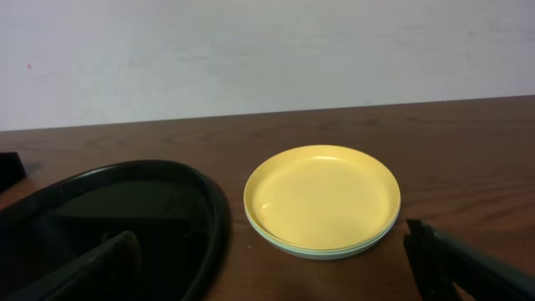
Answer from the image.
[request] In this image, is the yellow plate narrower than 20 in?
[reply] Yes.
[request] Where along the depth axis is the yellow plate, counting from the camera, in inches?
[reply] 14.0
